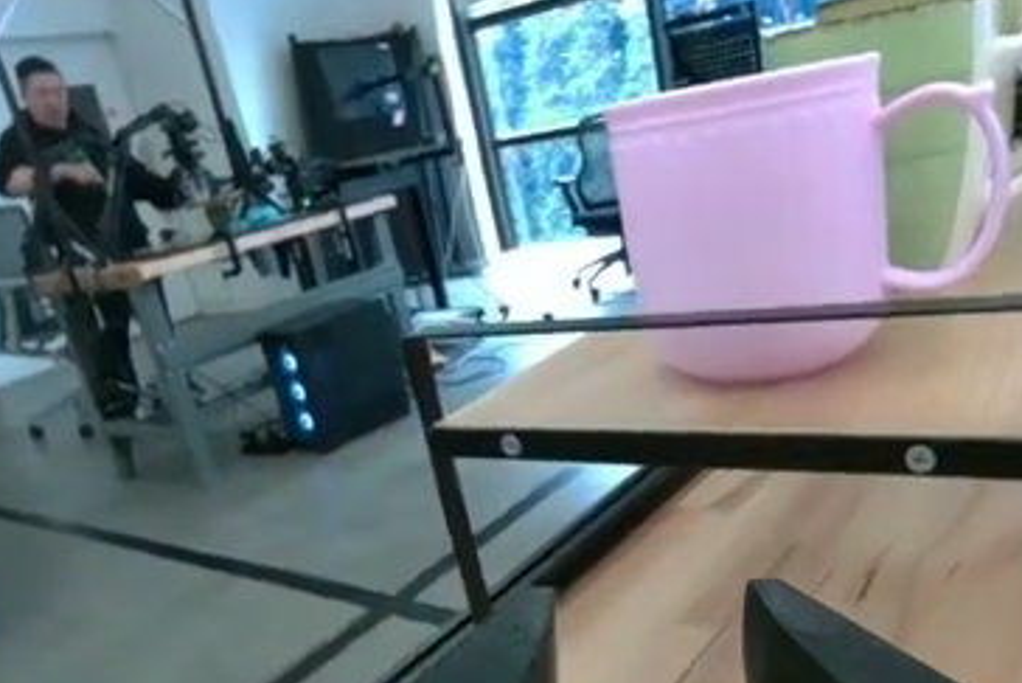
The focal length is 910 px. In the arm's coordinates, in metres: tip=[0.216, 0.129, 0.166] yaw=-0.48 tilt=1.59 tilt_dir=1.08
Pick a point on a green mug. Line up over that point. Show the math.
Green mug: pixel (936, 21)
Where the gripper would land: below the picture
Error right in the picture ≈ 0.134 m
Error up in the picture ≈ 0.250 m
Picture right, in the arm's axes = (cos(yaw), sin(yaw)) = (cos(-0.48), sin(-0.48)) = (0.887, -0.462)
Picture up, in the arm's axes = (-sin(yaw), cos(yaw)) = (0.462, 0.887)
Move = error right × picture right + error up × picture up = 0.134 × (0.887, -0.462) + 0.250 × (0.462, 0.887) = (0.234, 0.160) m
Goal = tip + move = (0.216, 0.129) + (0.234, 0.160) = (0.450, 0.289) m
Length of the move = √(0.234² + 0.160²) = 0.283 m
Lined up before moving (within 0.02 m)? 0.283 ≥ 0.02, so no
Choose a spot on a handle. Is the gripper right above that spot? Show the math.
Handle: pixel (941, 91)
Where the gripper would land: below the picture
Error right in the picture ≈ 0.108 m
Error up in the picture ≈ 0.181 m
Picture right, in the arm's axes = (cos(yaw), sin(yaw)) = (cos(-0.48), sin(-0.48)) = (0.887, -0.462)
Picture up, in the arm's axes = (-sin(yaw), cos(yaw)) = (0.462, 0.887)
Move = error right × picture right + error up × picture up = 0.108 × (0.887, -0.462) + 0.181 × (0.462, 0.887) = (0.179, 0.111) m
Goal = tip + move = (0.216, 0.129) + (0.179, 0.111) = (0.395, 0.240) m
Length of the move = √(0.179² + 0.111²) = 0.211 m
Lined up (within 0.02 m)? 0.211 ≥ 0.02, so no
